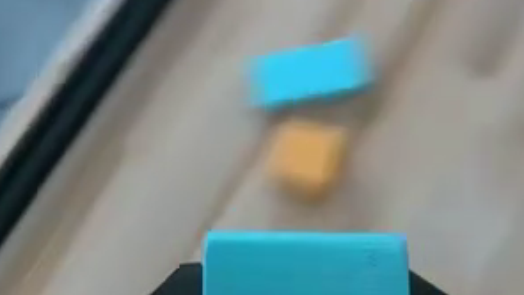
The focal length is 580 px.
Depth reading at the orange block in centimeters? 29.3cm
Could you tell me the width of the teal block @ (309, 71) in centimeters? 3.2cm
